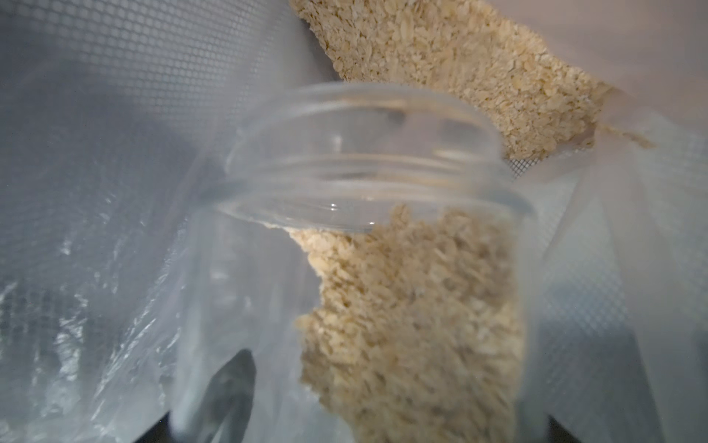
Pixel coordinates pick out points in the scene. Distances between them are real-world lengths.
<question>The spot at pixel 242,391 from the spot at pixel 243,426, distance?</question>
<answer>0.008 m.</answer>
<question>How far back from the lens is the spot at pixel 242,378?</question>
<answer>0.079 m.</answer>
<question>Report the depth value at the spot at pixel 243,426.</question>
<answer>0.069 m.</answer>
